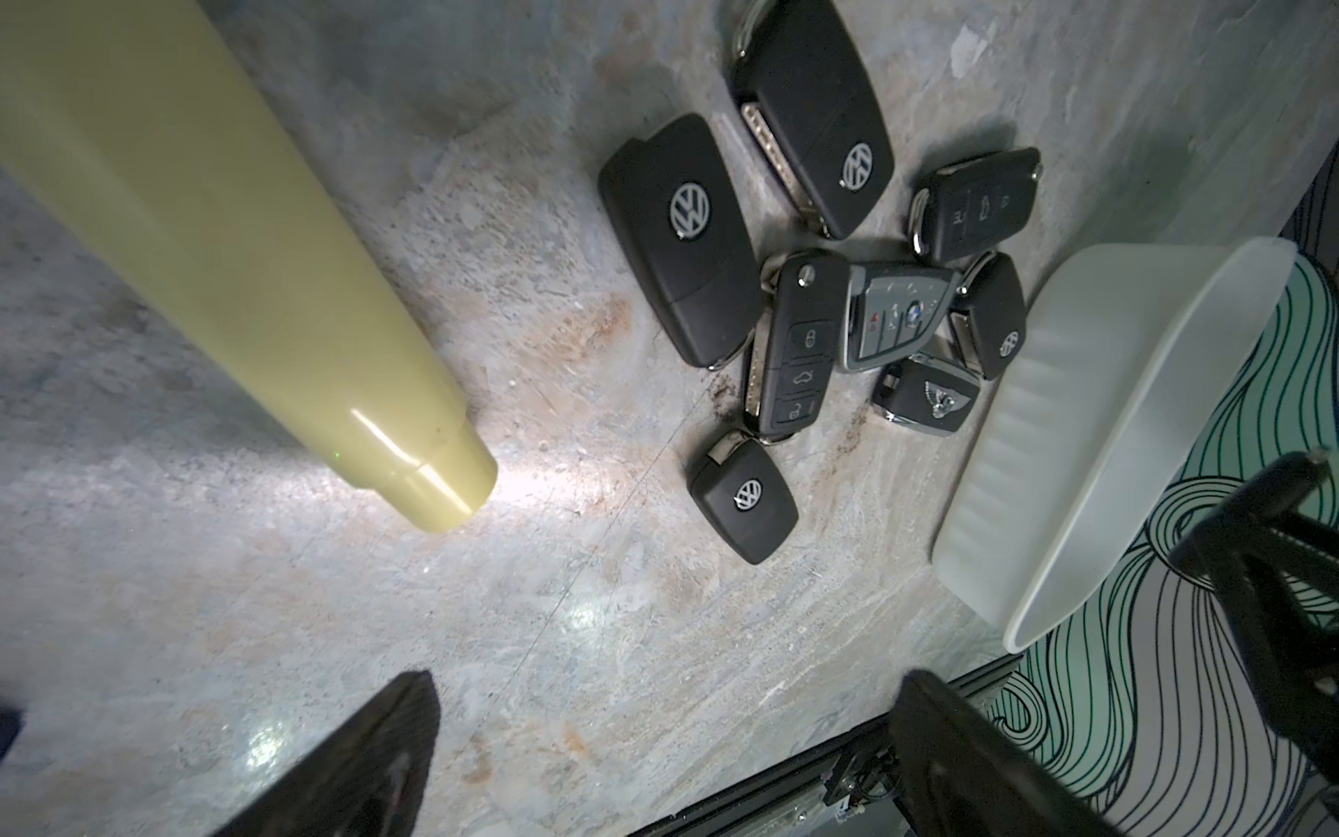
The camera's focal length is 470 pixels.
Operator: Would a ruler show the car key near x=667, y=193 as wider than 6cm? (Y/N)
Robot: N
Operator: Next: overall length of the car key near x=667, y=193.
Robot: 6.3cm
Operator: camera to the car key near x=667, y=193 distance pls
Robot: 11.7cm
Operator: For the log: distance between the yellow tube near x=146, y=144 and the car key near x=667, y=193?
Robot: 9.1cm
